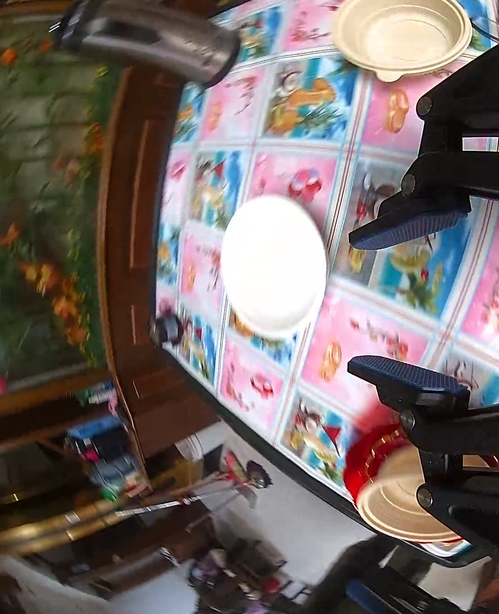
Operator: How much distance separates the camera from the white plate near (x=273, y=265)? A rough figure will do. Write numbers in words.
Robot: thirty-four centimetres
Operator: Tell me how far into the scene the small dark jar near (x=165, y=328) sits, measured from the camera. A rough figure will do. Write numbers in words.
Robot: fifty-three centimetres
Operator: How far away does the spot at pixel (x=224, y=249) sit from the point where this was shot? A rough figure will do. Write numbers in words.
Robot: thirty-four centimetres
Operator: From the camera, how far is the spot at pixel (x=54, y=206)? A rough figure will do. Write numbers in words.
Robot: ninety-one centimetres
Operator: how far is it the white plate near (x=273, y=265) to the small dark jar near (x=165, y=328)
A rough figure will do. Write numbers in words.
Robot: twenty-nine centimetres
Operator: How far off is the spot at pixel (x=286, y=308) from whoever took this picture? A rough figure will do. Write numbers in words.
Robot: thirty-one centimetres
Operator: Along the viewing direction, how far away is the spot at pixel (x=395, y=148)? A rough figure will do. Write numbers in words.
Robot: twenty-one centimetres
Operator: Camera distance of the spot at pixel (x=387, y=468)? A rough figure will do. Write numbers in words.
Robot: twenty-one centimetres
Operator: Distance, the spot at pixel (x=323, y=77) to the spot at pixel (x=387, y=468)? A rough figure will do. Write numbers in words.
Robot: forty-four centimetres
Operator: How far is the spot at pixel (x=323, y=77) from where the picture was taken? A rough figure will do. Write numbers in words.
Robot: twenty-four centimetres
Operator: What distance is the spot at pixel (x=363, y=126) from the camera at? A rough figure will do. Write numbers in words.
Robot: twenty-two centimetres
